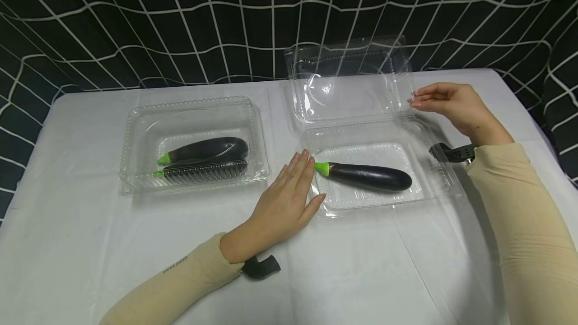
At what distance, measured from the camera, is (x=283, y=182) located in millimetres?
348

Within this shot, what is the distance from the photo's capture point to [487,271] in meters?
0.359

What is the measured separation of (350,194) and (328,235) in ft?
0.288

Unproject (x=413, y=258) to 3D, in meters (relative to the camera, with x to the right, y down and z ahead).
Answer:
(0.213, 0.163, 0.365)

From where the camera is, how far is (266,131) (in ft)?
1.573

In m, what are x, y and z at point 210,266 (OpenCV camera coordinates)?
(-0.084, 0.144, 0.298)

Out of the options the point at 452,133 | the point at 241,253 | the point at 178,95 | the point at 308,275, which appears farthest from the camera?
the point at 178,95

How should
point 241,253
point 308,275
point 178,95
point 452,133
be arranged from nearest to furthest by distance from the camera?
point 241,253, point 308,275, point 452,133, point 178,95

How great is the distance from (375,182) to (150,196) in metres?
0.390

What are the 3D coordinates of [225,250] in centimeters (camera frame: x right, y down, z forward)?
(-6.6, 12.5, 30.5)

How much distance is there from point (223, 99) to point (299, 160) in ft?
0.558

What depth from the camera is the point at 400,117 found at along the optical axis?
48.6 centimetres

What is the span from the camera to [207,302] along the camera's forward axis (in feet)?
1.087

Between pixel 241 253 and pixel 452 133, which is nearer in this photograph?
pixel 241 253

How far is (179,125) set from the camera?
46.4 centimetres

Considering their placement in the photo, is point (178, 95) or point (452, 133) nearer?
point (452, 133)

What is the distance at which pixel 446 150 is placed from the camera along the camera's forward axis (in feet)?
1.256

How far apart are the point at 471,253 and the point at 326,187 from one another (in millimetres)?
248

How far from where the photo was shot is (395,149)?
453mm

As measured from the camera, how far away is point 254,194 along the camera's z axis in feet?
1.361

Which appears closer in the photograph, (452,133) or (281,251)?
(281,251)

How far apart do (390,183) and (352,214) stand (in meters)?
0.087

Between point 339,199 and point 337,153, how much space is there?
0.098 metres
